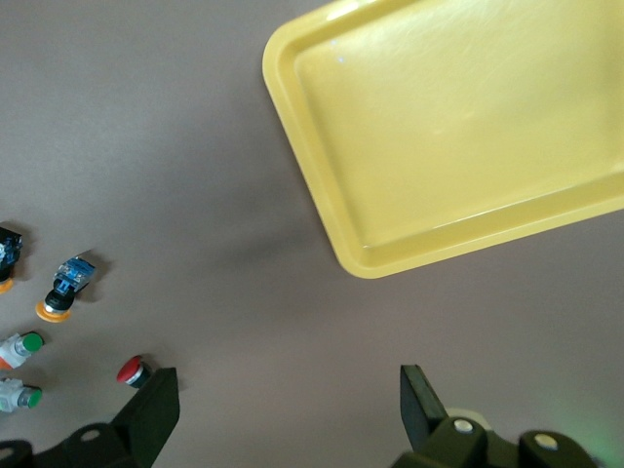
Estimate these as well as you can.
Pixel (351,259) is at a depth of 16.2 inches.
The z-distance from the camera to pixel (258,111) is 14.7 inches.
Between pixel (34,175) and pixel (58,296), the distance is 5.7 inches.
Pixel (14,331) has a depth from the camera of 21.0 inches.
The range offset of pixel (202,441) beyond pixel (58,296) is 6.4 inches.
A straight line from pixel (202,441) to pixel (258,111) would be 21.0 inches long.
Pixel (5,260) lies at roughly 17.6 inches from the camera.
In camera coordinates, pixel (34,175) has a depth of 16.5 inches.
